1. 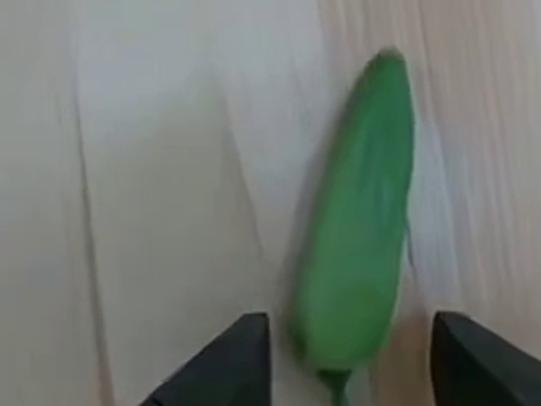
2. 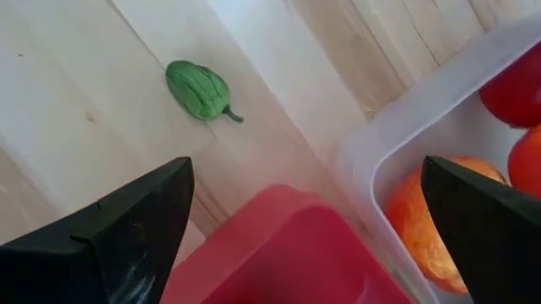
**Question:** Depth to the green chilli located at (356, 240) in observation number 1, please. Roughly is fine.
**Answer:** I'd estimate 11cm.

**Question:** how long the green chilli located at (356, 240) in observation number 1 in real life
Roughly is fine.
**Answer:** It's about 6cm long.

